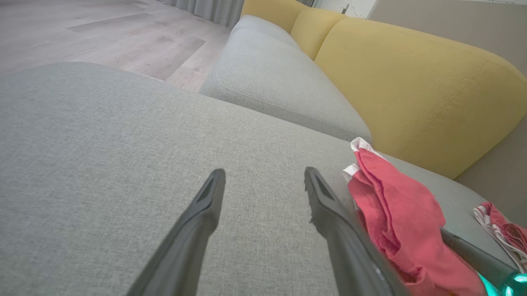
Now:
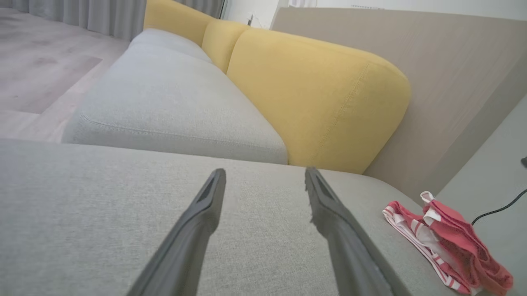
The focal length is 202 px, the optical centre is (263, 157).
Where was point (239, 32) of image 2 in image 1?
[333, 21]
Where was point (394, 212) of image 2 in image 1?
[485, 213]
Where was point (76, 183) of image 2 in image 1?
[238, 122]
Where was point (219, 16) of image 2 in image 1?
[311, 4]
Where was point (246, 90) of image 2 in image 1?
[333, 79]
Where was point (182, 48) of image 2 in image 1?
[276, 35]
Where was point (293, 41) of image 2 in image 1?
[398, 33]
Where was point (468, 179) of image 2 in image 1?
out of view
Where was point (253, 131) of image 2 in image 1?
[343, 116]
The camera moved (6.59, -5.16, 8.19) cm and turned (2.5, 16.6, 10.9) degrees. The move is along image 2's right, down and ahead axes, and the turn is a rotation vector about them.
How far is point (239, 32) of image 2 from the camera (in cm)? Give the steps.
Match in image 1: (333, 21)
Lens distortion: small
Corrected for the turn = (333, 21) rotated by (-2.5, -16.6, -10.9) degrees = (247, 33)
Shift in x = 247 - 239 = 8 px, too small to triangulate
Estimated depth ~ 139.9 cm
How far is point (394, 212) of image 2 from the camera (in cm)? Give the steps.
Match in image 1: (485, 213)
Lens distortion: too large to triangulate
Estimated depth ~ 37.7 cm
